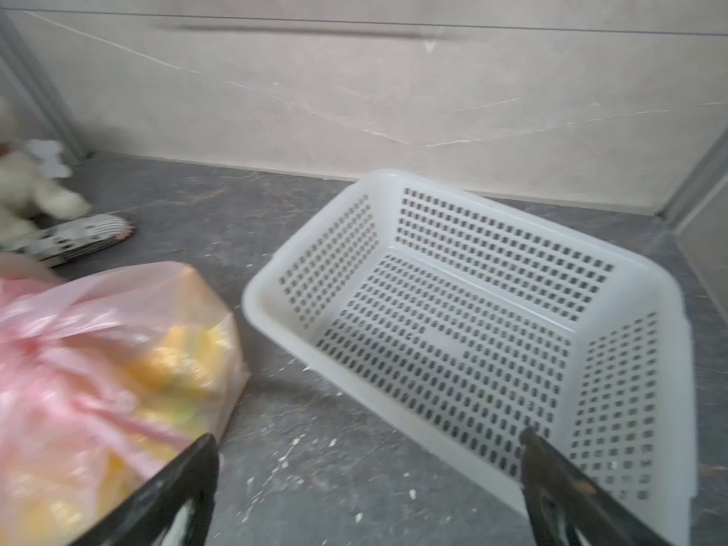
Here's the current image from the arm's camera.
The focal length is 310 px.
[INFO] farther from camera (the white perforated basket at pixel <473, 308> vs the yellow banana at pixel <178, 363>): white perforated basket
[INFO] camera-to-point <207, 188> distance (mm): 572
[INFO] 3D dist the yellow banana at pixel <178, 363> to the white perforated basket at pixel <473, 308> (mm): 323
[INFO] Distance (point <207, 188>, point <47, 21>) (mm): 364
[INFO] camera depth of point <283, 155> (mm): 606
